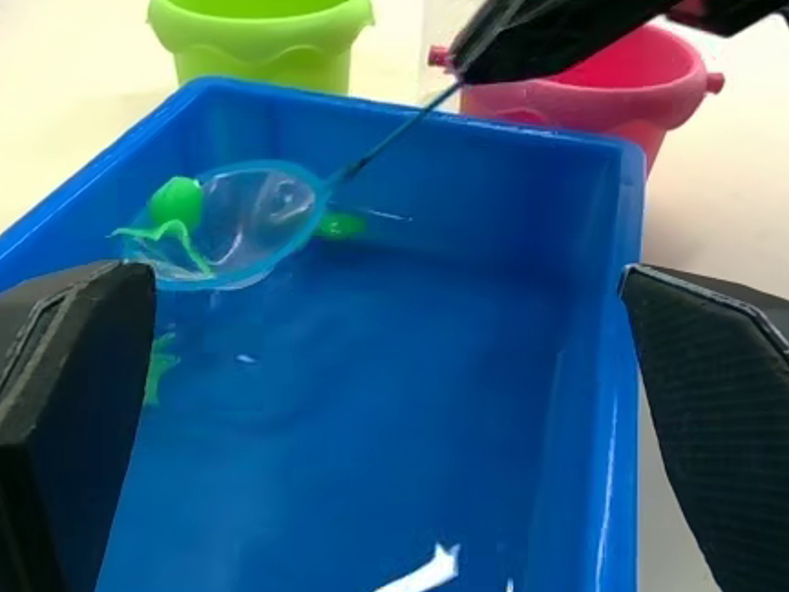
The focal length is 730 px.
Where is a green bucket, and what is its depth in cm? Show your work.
Pixel: (263, 31)
Opposite edges: (148, 15), (361, 31)
Size in the image = √((361 - 148)² + (31 - 15)²) = 214 px
True size ≈ 11.0 cm
Distance from the camera = focal length · true size / size in the image = 730 · 11.0 / 214 = 37.5 cm
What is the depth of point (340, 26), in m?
0.375
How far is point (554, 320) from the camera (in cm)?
30.4
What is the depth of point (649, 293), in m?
0.093
